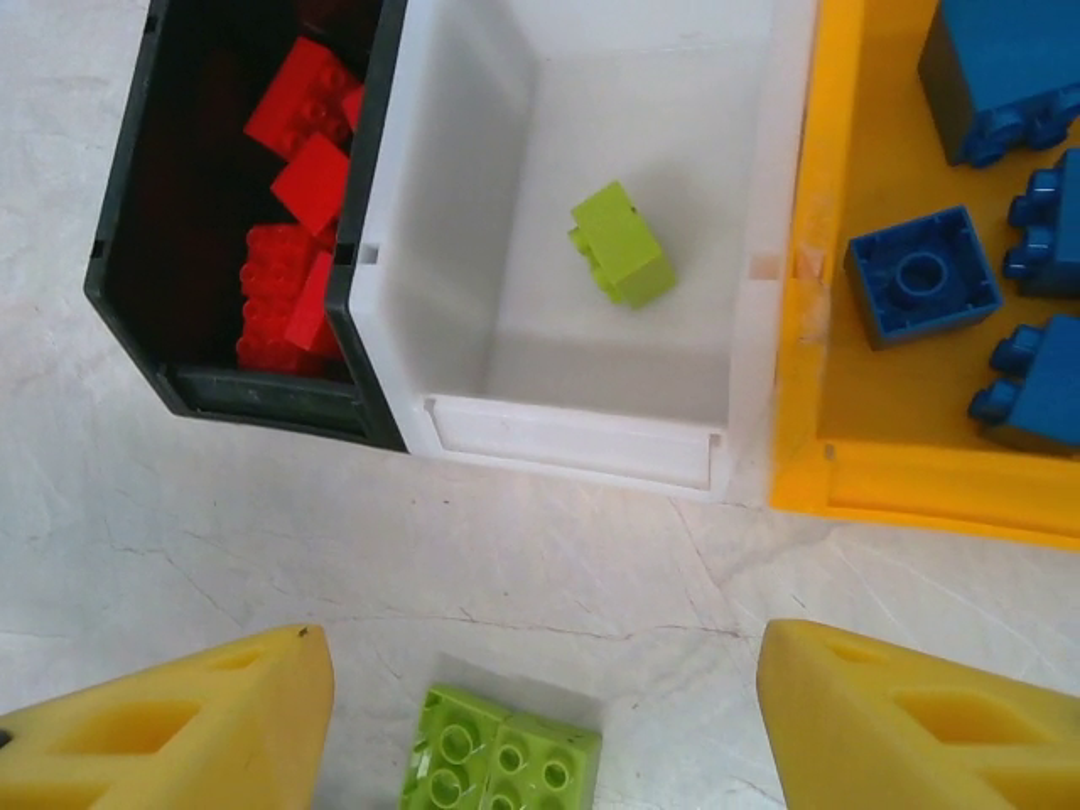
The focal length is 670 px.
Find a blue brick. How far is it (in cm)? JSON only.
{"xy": [920, 277], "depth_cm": 19.3}
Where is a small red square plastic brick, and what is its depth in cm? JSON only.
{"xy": [313, 83], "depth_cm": 28.0}
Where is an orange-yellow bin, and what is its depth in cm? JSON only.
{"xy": [871, 169], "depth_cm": 21.9}
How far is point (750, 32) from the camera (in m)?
0.235
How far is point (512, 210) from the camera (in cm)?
26.8
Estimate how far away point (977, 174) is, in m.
0.208
